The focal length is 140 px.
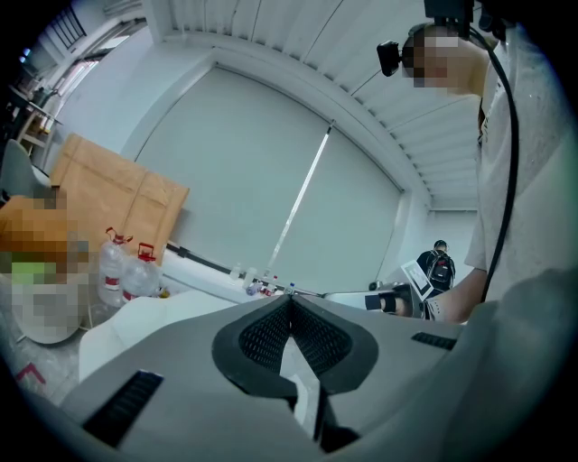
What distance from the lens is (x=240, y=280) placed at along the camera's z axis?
132.2 cm

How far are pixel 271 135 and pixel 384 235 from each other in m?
2.287

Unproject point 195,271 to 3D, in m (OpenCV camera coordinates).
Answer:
(-0.859, 0.389, 1.091)

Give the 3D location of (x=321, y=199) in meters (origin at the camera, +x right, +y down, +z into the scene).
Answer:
(0.395, -0.358, 1.607)

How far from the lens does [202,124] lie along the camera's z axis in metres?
1.110

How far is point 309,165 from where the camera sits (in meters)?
1.540

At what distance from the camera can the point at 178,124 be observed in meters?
1.016

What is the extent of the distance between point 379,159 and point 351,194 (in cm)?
94.7

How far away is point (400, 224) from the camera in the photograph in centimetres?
206.9

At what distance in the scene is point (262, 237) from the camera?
1.402 meters

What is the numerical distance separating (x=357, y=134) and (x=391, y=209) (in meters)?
1.426

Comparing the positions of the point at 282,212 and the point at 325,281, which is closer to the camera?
the point at 282,212

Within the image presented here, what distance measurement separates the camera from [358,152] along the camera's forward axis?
1806 millimetres

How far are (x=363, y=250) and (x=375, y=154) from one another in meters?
1.571

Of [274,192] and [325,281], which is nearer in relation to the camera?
[274,192]

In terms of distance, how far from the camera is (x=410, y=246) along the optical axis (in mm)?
1939

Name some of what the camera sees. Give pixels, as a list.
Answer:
- white seat (135, 316)

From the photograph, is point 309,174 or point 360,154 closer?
point 309,174
